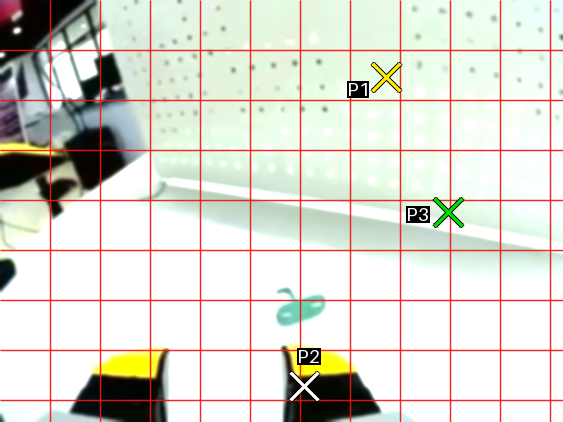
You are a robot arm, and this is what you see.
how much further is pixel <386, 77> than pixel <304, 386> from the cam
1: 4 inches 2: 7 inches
2

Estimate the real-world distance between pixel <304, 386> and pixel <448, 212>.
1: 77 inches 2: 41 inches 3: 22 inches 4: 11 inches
4

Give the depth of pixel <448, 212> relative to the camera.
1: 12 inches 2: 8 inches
1

